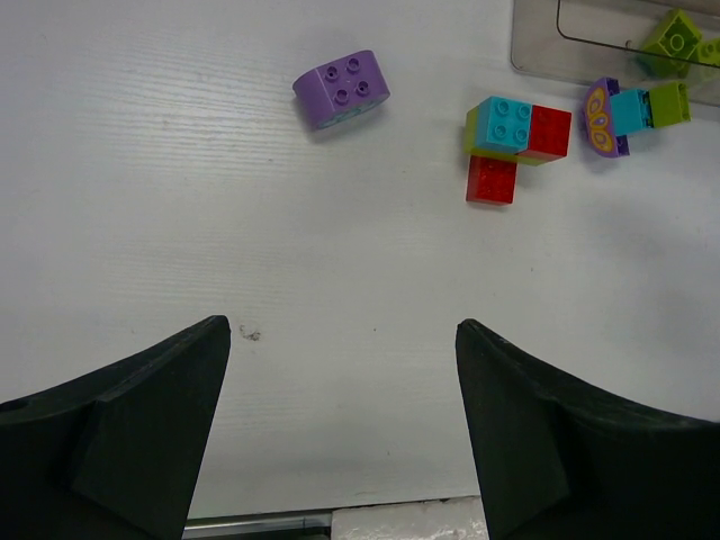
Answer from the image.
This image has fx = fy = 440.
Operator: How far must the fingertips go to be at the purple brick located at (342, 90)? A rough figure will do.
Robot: approximately 20 centimeters
